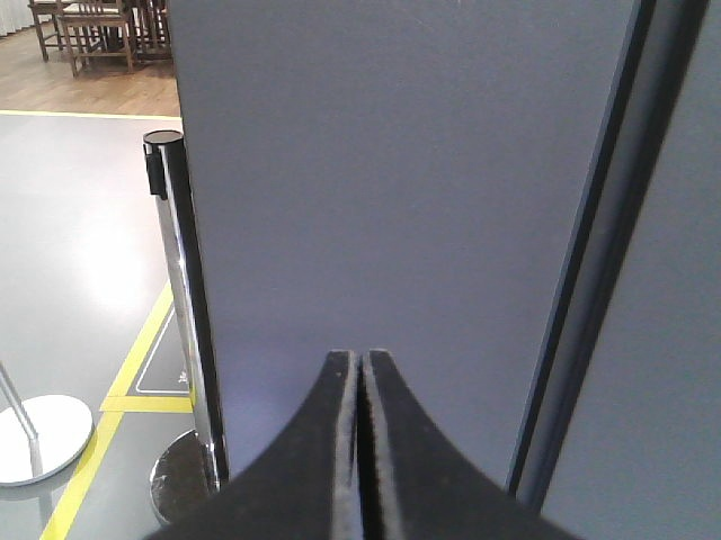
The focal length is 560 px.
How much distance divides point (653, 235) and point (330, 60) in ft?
1.135

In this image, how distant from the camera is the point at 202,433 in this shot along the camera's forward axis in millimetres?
1255

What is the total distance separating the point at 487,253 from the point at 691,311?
22.3 cm

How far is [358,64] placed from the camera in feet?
1.498

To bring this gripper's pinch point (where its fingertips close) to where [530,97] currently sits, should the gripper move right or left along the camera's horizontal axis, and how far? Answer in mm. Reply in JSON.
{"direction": "right", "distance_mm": 144}

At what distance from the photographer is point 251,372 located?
639mm

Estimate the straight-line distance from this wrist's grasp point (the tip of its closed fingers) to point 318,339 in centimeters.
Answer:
49.8

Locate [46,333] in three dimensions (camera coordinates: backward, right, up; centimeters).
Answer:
(-181.3, -101.0, -26.9)

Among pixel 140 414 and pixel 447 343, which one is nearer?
pixel 447 343

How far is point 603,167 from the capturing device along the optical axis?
513 mm

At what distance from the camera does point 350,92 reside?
469mm

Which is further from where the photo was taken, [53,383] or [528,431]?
[53,383]

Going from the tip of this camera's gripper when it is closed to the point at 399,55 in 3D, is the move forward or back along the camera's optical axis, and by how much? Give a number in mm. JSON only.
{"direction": "forward", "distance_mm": 332}

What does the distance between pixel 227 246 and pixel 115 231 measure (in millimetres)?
2037

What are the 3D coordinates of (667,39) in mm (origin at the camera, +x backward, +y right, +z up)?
(-446, 246, 169)

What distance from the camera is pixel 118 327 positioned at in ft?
6.032

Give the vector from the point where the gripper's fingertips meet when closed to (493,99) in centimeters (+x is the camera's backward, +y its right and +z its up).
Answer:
(-35.1, 11.4, 15.8)

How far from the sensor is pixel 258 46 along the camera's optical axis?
0.449 metres

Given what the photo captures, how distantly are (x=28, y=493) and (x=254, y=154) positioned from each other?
126.5 centimetres

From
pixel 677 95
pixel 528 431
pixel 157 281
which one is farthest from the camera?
pixel 157 281

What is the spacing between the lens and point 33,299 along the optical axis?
196.1 centimetres

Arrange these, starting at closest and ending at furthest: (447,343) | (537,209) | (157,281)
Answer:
(537,209) < (447,343) < (157,281)

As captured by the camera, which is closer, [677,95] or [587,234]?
[677,95]

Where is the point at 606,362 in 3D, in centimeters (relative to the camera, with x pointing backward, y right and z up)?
(-62.2, 27.5, -12.5)

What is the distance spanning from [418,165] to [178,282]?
0.684 m

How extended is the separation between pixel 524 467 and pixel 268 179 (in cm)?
53.8

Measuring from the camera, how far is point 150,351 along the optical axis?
1.746m
